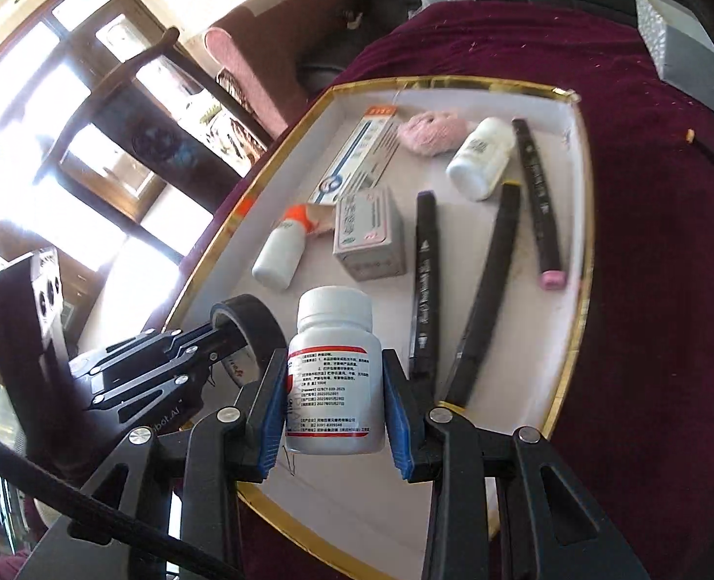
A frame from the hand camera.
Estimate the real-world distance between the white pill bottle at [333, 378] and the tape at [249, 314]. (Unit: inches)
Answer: 2.7 in
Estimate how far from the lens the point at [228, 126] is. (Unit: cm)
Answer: 128.3 cm
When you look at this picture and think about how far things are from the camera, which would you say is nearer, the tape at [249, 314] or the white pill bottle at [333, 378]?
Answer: The white pill bottle
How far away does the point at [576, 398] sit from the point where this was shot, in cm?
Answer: 11.4 cm
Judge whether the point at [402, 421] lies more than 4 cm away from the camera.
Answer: Yes
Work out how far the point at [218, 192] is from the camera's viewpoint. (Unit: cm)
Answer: 56.5 cm
